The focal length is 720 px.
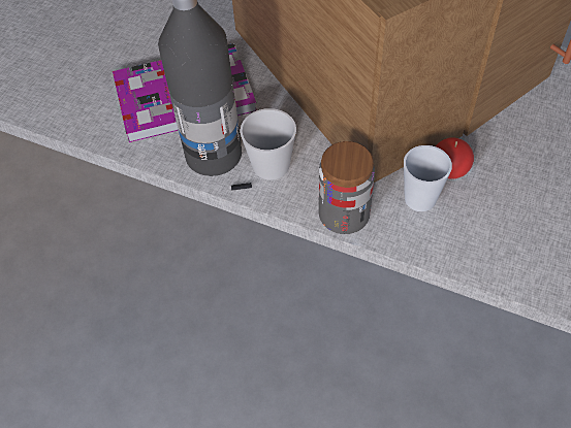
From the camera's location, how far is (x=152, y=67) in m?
1.186

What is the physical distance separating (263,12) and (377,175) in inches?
12.23

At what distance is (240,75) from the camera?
116.9 centimetres

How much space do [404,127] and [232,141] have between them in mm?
248

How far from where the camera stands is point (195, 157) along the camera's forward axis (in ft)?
3.454

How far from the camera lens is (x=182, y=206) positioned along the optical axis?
1.890 metres

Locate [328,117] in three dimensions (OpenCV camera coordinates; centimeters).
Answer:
(6.5, -14.5, 106.9)

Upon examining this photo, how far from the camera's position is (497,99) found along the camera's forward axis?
1.088 metres

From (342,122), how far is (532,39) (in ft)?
0.978

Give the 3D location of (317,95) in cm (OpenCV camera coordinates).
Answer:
(4.8, -17.8, 106.9)

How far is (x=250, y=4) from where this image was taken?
1140mm

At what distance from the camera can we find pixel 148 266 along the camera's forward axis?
70.64 inches

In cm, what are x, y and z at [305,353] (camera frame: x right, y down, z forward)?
(4.5, 31.9, 165.4)

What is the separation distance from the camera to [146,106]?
1138mm

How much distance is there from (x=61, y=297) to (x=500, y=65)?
3.944ft

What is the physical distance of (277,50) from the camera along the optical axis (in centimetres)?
112.9
